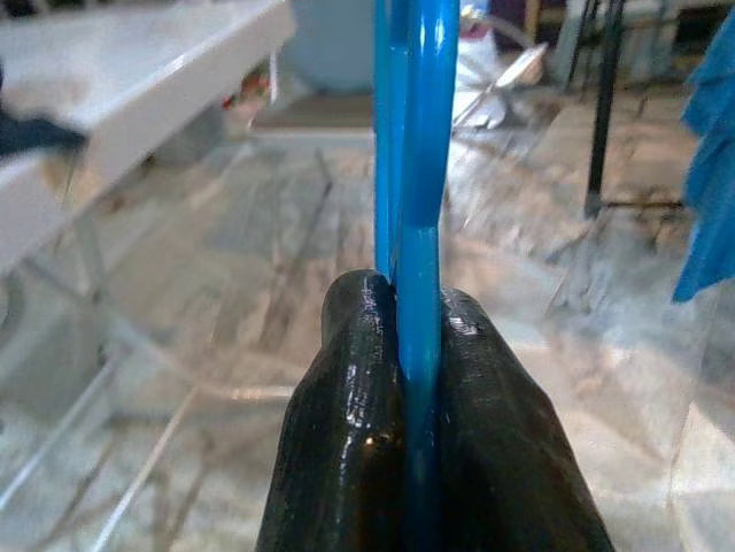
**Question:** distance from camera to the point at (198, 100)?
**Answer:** Relative to the camera, the point at (198, 100) sits at a depth of 456 mm.

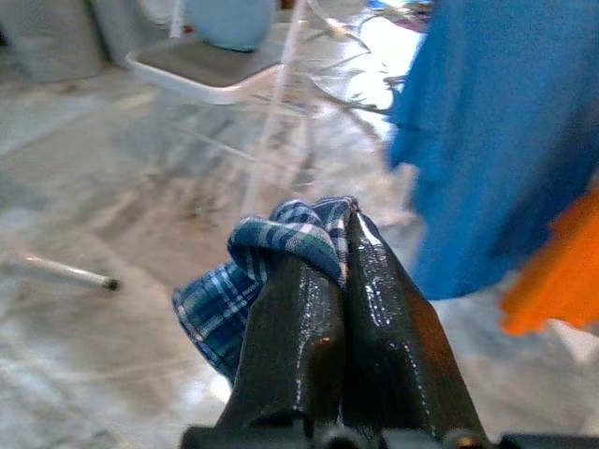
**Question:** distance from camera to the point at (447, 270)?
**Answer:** Relative to the camera, the point at (447, 270) sits at a depth of 666 mm.

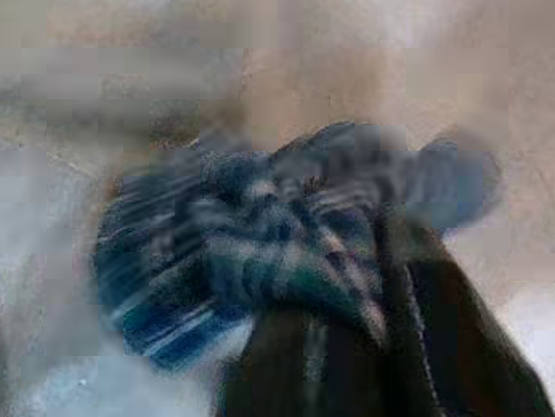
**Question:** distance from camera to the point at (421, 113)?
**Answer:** Relative to the camera, the point at (421, 113) sits at a depth of 643 mm.

